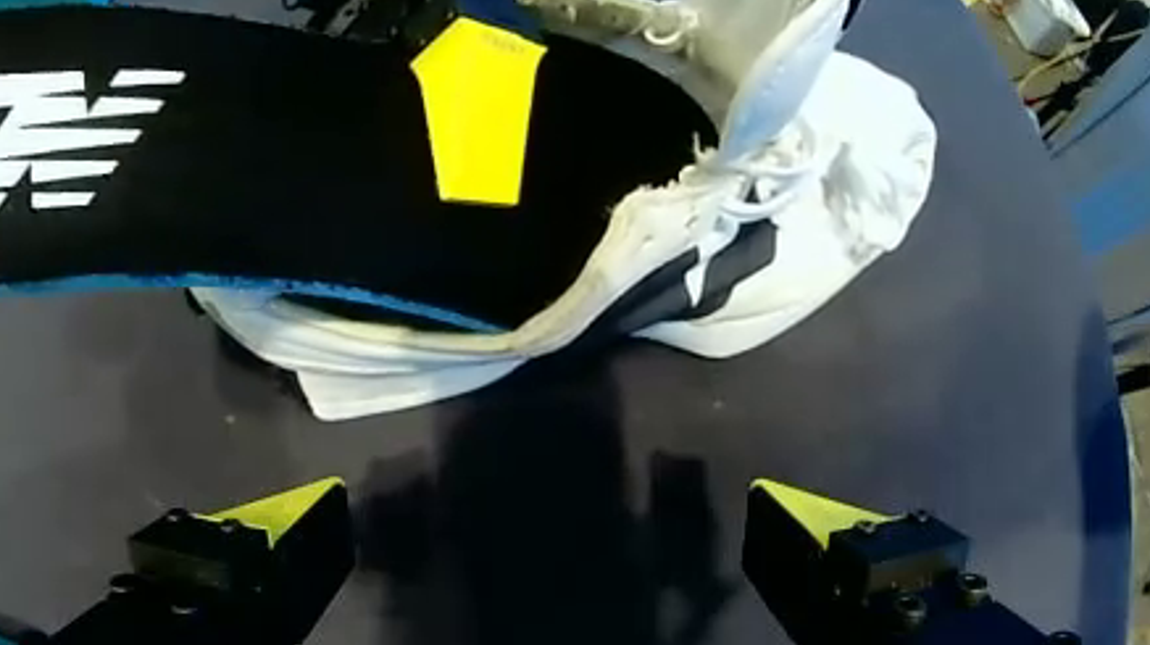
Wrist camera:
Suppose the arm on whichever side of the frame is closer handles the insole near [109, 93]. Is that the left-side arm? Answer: Yes
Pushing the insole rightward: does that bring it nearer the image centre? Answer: Yes
